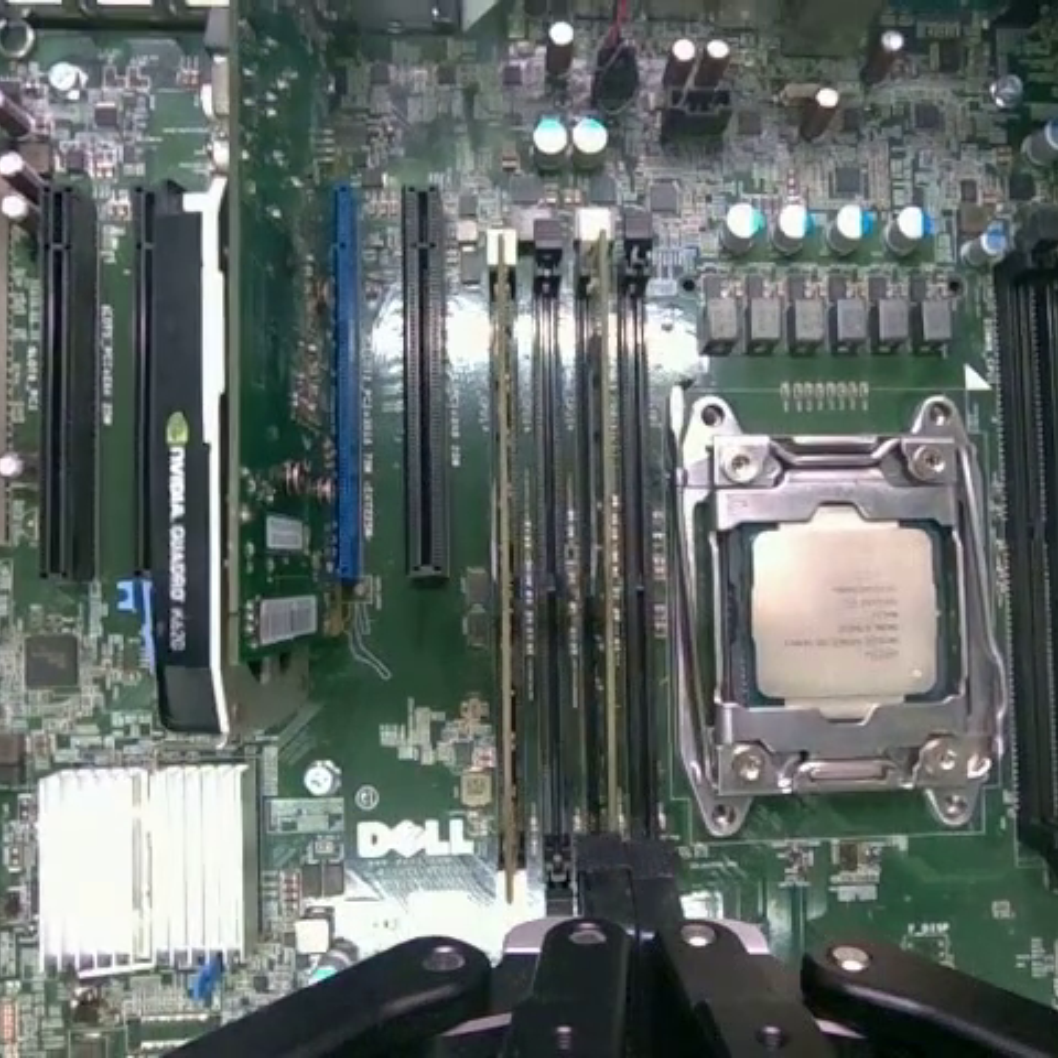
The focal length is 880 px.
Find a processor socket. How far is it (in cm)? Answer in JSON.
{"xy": [838, 607], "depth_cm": 20.2}
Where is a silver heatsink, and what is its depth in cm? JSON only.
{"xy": [142, 871], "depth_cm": 18.9}
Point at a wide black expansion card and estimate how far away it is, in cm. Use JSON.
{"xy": [184, 441], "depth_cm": 13.5}
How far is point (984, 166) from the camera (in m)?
0.217
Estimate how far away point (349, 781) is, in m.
0.202
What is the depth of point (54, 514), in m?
0.194
